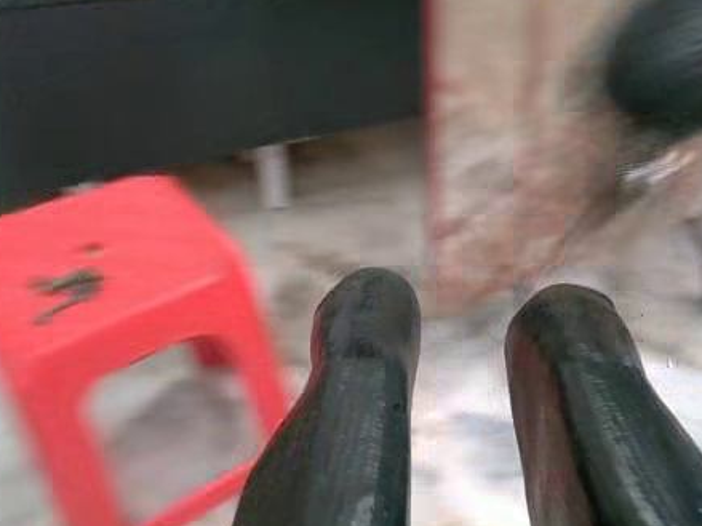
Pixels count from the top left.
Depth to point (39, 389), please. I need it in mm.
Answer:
645 mm
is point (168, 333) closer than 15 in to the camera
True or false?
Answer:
false
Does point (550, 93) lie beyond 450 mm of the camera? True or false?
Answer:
true
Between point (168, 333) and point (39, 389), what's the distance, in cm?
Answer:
12.9 cm
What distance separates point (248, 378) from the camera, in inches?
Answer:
31.4 in
